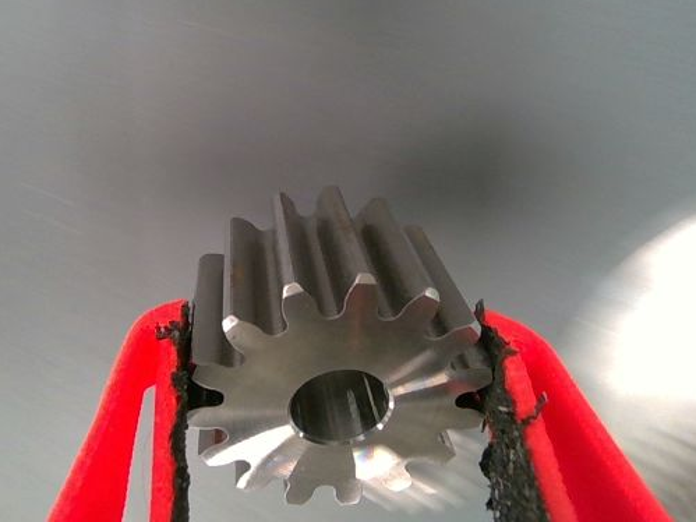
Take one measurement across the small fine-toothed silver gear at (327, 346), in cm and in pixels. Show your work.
Physical size: about 4.4 cm
Edges: (192, 342), (481, 351)
Size in pixels = sqrt((481 - 192)^2 + (351 - 342)^2) = 289 px
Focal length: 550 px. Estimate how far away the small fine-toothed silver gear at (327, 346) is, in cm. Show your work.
Depth = focal length * physical size / size in pixels = 550 * 4.4 / 289 = 8.4 cm
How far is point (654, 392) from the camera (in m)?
0.182
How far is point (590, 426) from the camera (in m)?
0.069
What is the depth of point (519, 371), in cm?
7.7
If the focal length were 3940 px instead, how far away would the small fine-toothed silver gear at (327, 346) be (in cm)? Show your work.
Depth = focal length * physical size / size in pixels = 3940 * 4.4 / 289 = 60.0 cm
